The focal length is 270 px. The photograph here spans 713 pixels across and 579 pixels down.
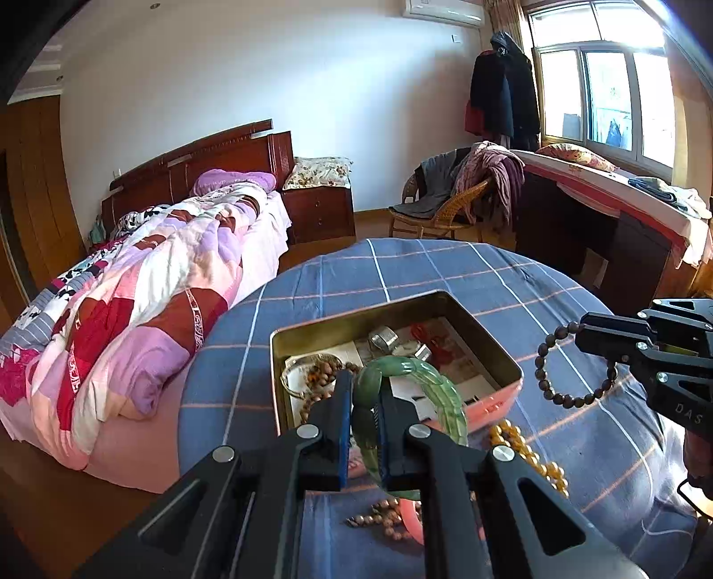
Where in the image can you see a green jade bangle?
[430,379]

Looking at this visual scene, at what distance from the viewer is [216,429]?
0.705 feet

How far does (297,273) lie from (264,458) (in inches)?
15.22

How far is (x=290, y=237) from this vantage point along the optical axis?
6.948 ft

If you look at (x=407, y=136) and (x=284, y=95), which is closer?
(x=284, y=95)

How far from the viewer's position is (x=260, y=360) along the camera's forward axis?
29.4cm

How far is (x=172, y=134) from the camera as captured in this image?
5.472ft

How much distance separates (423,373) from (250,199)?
1.53 meters

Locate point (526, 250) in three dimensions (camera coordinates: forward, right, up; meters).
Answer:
(1.497, 1.075, 0.364)

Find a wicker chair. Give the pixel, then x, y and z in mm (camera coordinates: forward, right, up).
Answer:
(441, 214), at (1080, 350, 393)

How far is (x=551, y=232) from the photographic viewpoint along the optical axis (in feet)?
4.12

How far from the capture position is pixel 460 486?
54 mm

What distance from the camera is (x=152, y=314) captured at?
517 mm

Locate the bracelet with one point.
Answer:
[553, 394]

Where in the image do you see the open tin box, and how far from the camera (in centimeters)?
[321, 333], 29.0 centimeters

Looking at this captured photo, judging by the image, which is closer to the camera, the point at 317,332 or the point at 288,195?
the point at 317,332

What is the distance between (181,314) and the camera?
0.50 meters

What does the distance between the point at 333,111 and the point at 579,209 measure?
1980 mm

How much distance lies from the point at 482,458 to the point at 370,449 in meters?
0.05

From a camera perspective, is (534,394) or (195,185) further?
(195,185)

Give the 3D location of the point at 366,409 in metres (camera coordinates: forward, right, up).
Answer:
(0.101, 0.003, -0.039)

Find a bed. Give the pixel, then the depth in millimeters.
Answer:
[156,276], 627 millimeters
